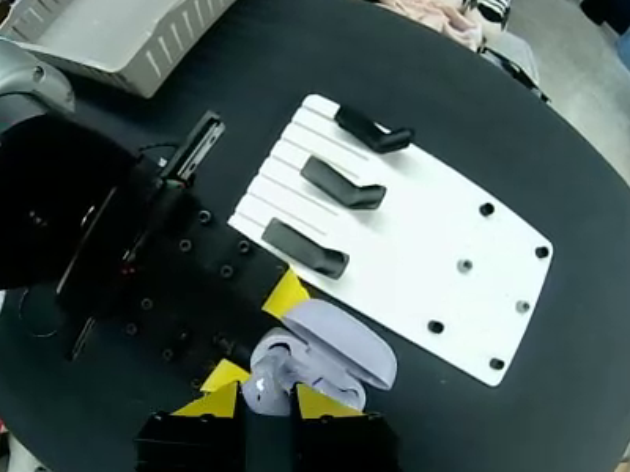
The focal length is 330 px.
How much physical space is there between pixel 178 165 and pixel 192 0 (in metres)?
0.262

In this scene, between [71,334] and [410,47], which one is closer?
[71,334]

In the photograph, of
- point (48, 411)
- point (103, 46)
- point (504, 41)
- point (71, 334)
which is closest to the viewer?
point (71, 334)

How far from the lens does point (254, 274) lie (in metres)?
0.126

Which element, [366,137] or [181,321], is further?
[366,137]

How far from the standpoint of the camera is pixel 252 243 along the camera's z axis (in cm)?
12.9

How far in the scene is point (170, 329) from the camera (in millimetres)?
125

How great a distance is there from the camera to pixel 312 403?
0.294ft

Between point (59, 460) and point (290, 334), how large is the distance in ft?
1.242

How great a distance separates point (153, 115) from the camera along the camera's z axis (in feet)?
1.000

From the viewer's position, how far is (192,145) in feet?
0.431

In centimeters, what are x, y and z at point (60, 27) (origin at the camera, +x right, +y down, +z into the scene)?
(-38.3, -35.0, 33.3)

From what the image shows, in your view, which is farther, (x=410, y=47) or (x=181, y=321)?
(x=410, y=47)

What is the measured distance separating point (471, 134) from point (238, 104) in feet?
0.795

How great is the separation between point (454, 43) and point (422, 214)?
0.241m

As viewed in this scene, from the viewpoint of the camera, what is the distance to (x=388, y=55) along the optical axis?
0.327 meters

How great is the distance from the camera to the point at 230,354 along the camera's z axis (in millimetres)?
125

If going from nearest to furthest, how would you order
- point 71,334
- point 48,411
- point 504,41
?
point 71,334 < point 48,411 < point 504,41

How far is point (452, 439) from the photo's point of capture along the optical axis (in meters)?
0.263

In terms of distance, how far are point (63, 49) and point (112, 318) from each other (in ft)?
1.511

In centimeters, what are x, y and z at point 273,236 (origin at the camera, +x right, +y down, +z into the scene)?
(-3.2, 0.1, 25.4)

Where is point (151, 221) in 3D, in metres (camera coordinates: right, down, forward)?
(-0.065, -0.007, 0.122)

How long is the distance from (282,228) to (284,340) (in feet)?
0.468
